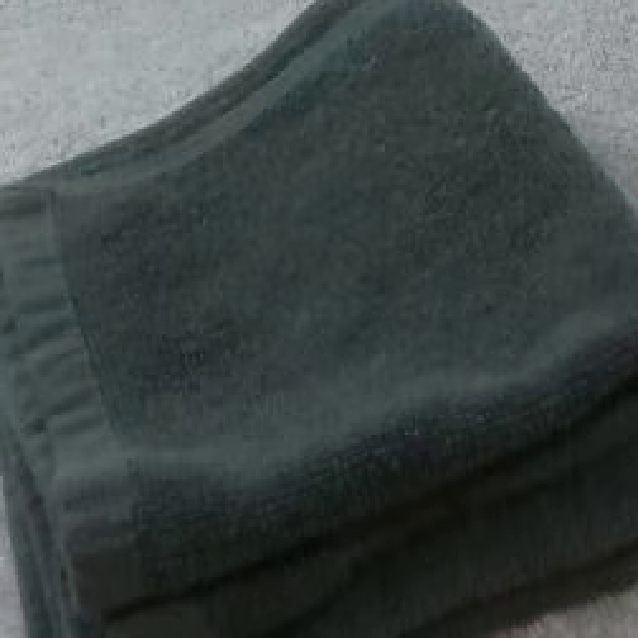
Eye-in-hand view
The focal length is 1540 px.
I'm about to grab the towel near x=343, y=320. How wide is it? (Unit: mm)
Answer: I'd estimate 151 millimeters.
